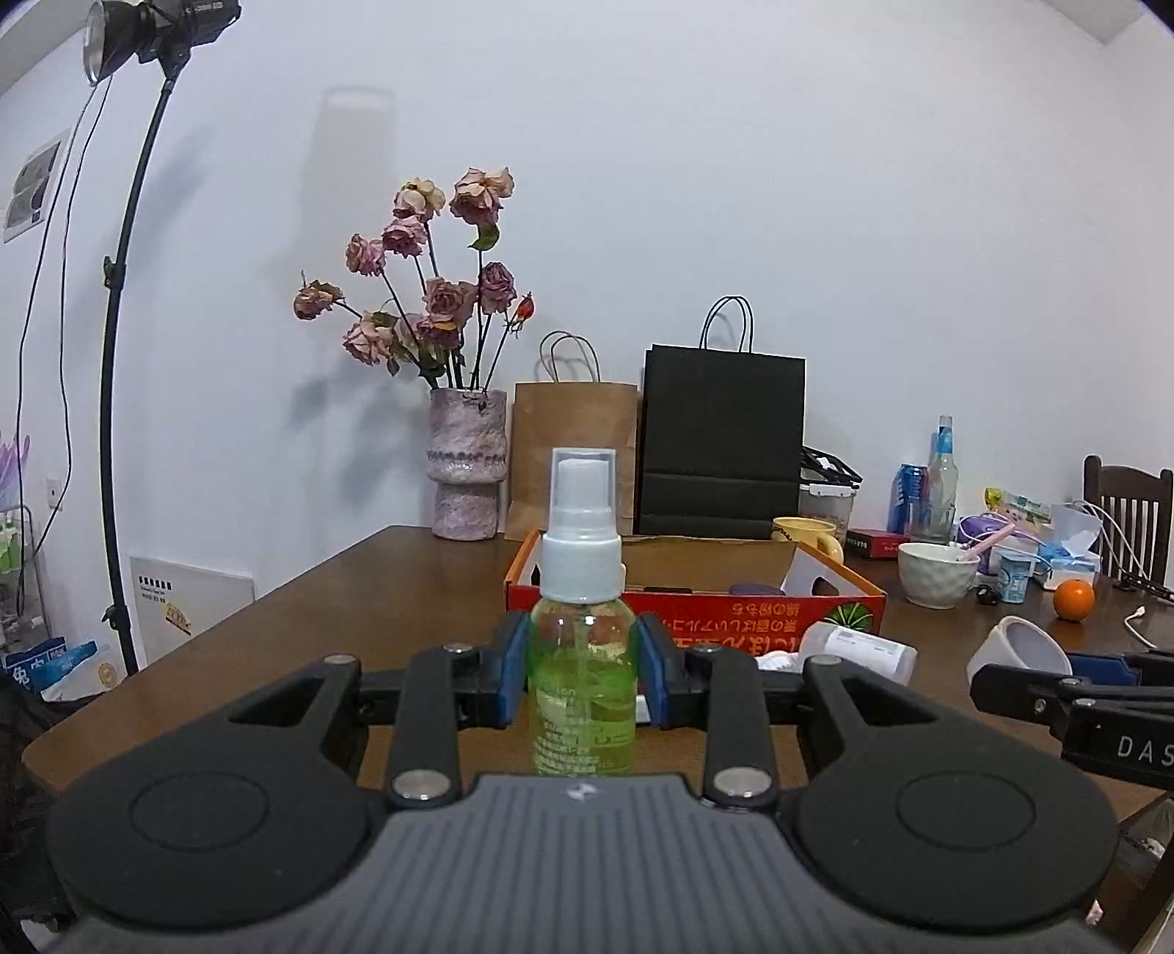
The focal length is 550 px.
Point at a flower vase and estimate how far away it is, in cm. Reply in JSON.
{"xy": [467, 452], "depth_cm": 83.5}
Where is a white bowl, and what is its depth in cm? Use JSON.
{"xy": [935, 581], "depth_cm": 57.9}
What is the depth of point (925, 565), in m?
0.586
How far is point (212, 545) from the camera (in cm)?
100.5
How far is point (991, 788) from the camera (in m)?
0.047
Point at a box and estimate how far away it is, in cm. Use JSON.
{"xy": [698, 571], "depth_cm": 65.4}
